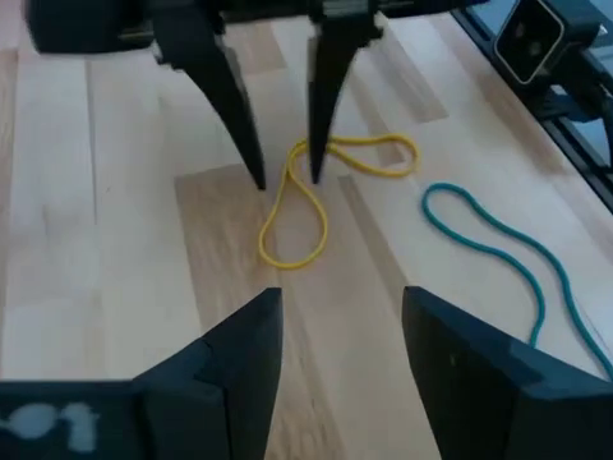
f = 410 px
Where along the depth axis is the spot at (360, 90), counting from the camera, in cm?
27.8 centimeters
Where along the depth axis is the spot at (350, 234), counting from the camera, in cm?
22.0 centimeters
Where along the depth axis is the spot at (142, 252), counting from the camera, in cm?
21.2 centimeters
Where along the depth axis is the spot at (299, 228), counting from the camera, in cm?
22.2 centimeters
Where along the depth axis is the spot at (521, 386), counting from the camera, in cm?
5.9 centimeters
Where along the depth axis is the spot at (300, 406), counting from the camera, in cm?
17.6 centimeters
